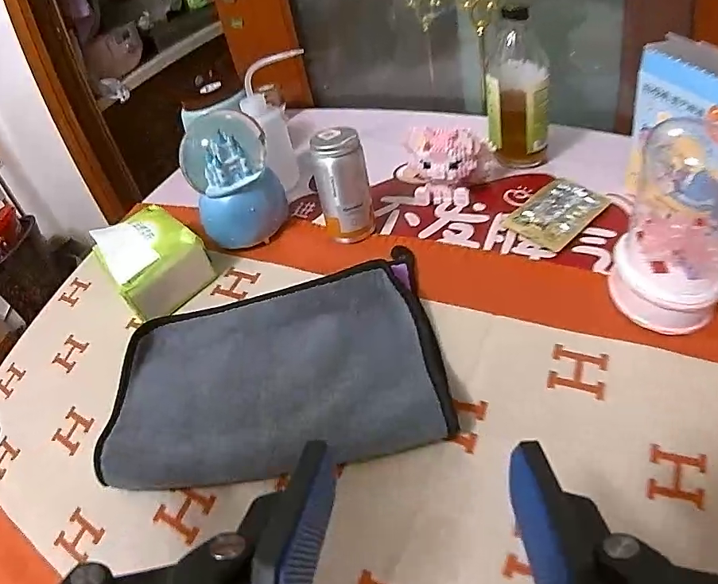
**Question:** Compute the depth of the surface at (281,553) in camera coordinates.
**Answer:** 0.079m

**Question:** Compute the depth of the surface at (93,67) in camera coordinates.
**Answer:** 1.210m

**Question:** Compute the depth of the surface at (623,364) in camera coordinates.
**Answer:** 0.343m

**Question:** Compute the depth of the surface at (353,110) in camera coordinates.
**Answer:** 0.766m

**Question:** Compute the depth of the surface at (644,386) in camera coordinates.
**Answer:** 0.324m

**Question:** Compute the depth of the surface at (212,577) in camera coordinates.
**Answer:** 0.071m

